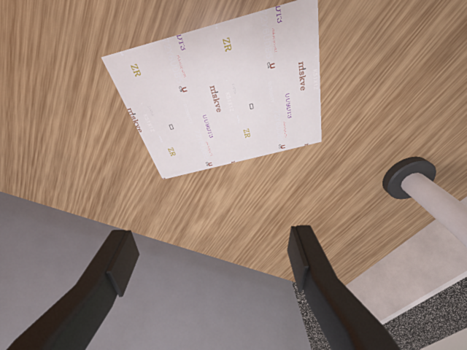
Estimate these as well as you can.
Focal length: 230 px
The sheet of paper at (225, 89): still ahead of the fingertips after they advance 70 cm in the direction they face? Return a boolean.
false
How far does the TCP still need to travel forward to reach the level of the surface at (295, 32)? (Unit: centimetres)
28.3 cm
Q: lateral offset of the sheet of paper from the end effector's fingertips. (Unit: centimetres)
right by 0.5 cm
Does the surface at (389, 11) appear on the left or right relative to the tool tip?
right
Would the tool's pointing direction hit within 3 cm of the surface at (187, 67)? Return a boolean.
false
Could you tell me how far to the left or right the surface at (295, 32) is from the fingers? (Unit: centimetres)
right by 10.0 cm
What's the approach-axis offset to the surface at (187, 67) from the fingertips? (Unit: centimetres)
27.8 cm
